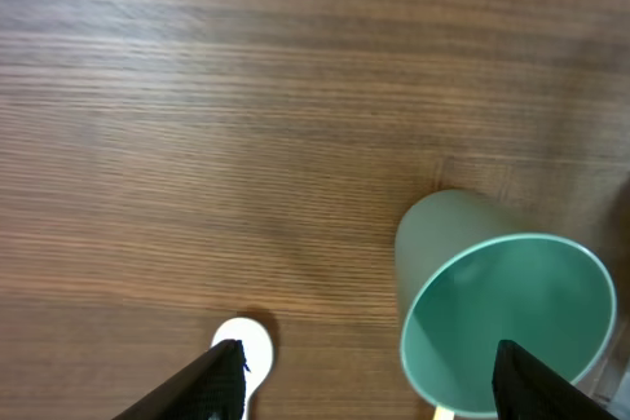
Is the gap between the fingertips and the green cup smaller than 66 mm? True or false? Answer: false
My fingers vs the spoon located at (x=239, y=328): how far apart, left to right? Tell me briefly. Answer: Looks like 70 mm to the left.
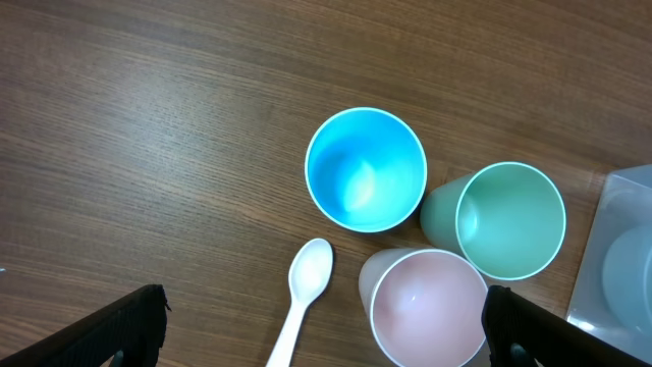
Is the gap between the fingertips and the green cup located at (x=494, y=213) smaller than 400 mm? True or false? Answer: true
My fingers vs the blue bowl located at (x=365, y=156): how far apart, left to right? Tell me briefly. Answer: Looks like 33 mm to the right.
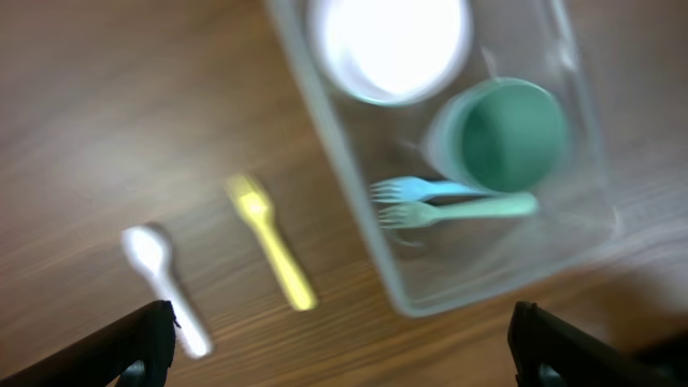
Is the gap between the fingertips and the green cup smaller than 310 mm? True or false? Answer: true
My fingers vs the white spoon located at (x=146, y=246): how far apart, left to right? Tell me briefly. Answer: Looks like 200 mm to the left.
